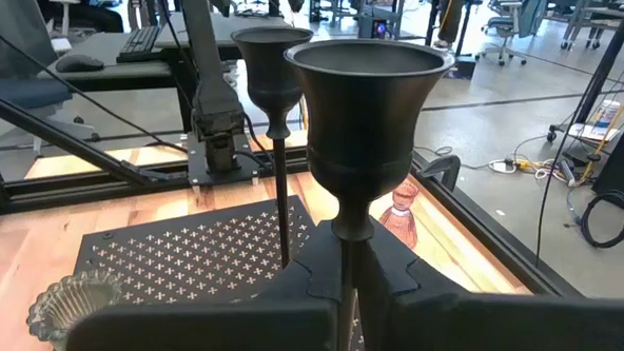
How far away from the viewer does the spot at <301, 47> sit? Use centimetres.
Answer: The spot at <301, 47> sits about 9.4 centimetres away.
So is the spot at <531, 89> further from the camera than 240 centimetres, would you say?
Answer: Yes.
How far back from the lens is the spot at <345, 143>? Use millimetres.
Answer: Looks like 81 millimetres.
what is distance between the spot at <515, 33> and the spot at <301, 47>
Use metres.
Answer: roughly 5.639 metres
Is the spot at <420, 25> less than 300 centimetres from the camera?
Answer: No.
